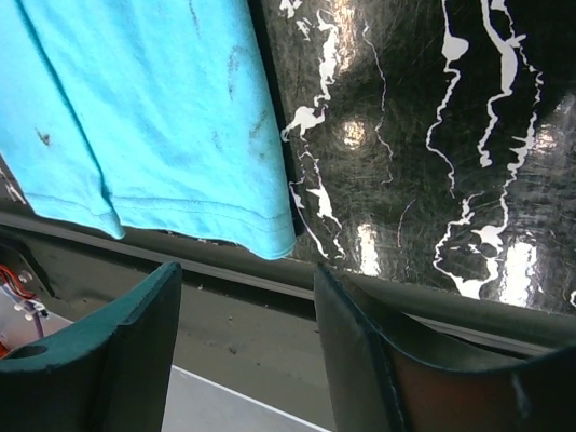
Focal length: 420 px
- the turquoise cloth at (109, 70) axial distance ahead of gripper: 9.7 centimeters
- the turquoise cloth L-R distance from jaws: 6.4 centimeters left
